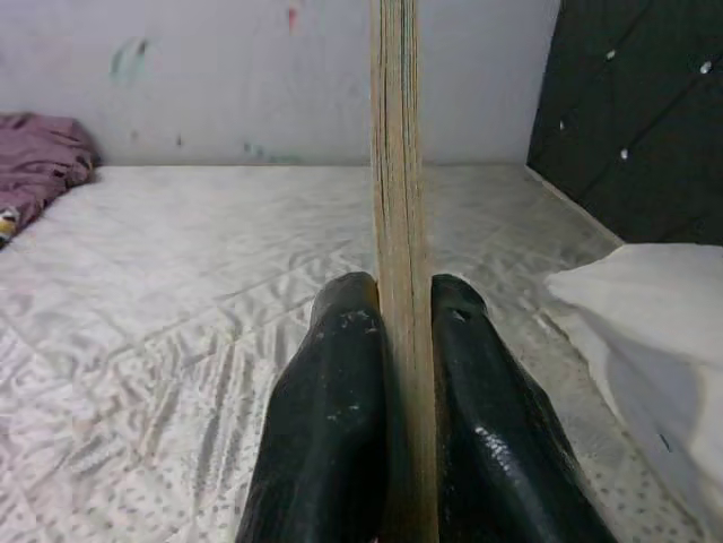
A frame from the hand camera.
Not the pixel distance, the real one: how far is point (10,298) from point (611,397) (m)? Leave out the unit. 0.885
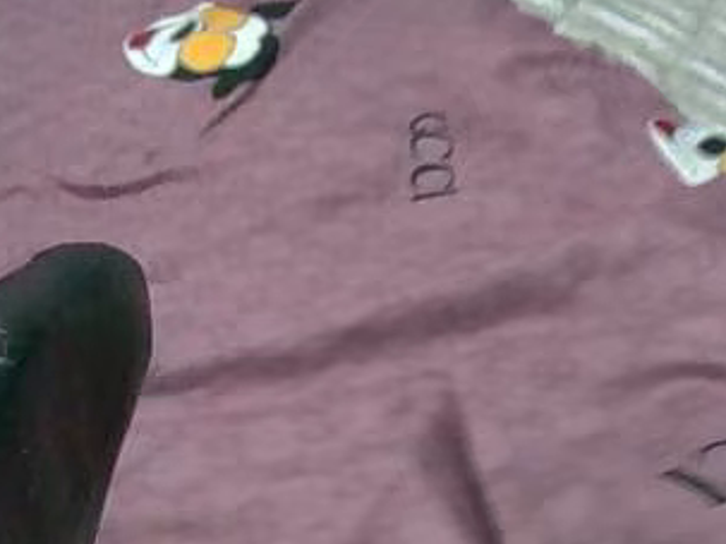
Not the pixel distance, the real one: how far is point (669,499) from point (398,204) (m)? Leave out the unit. 0.225
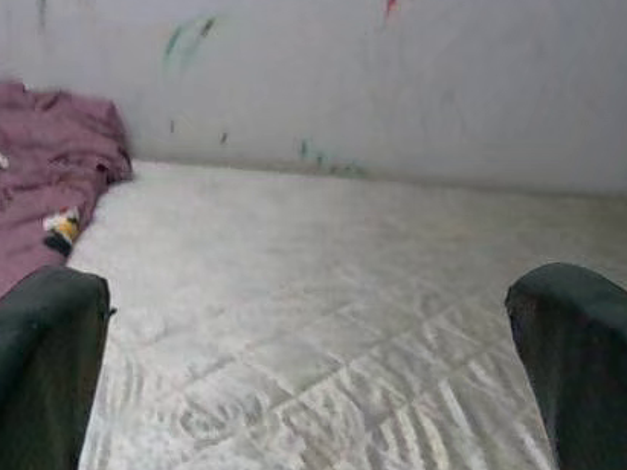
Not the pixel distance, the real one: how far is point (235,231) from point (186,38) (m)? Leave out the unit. 0.461
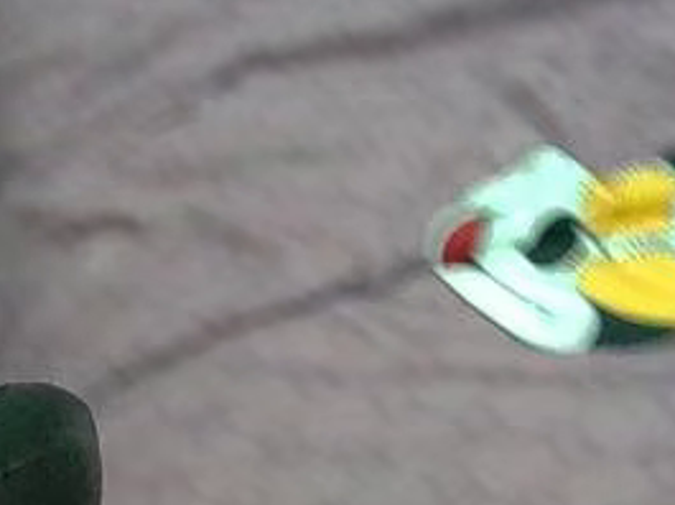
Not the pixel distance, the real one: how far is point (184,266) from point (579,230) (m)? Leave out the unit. 0.129
